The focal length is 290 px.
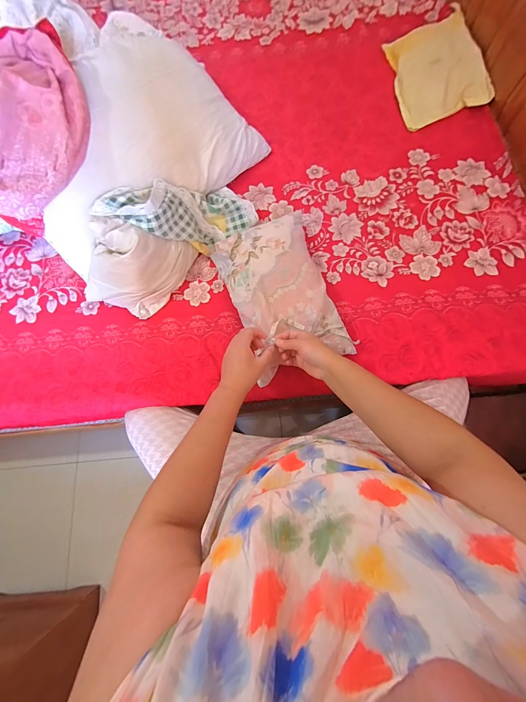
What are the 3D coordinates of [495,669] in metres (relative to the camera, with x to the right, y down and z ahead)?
(0.132, 0.180, 0.169)

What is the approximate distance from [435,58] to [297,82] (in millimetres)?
407

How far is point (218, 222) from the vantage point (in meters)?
0.783

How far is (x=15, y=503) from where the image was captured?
43.40 inches

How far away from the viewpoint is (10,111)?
1.772 feet

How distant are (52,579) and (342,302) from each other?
1331mm

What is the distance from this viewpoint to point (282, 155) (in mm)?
839

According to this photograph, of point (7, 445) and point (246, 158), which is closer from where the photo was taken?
point (246, 158)

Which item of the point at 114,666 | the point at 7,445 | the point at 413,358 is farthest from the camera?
the point at 7,445

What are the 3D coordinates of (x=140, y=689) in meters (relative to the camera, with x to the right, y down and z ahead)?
(-0.076, 0.209, 0.186)

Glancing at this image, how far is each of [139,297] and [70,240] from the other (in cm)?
21.1

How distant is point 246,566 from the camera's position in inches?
9.88

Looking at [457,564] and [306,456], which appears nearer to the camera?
[457,564]

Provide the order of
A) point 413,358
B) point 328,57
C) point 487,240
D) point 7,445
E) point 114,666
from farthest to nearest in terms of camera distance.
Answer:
1. point 7,445
2. point 328,57
3. point 487,240
4. point 413,358
5. point 114,666

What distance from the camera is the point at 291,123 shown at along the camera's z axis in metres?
0.861

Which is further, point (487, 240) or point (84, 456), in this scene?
point (84, 456)

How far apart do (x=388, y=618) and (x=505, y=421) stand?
76.5 centimetres

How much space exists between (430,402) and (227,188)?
74.8 centimetres

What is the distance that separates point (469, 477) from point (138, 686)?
1.140 feet

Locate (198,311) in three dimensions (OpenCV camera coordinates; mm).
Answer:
(-166, -105, 741)

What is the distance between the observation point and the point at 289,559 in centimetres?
25.6

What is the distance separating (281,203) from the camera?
79.7 cm

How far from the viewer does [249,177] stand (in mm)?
830
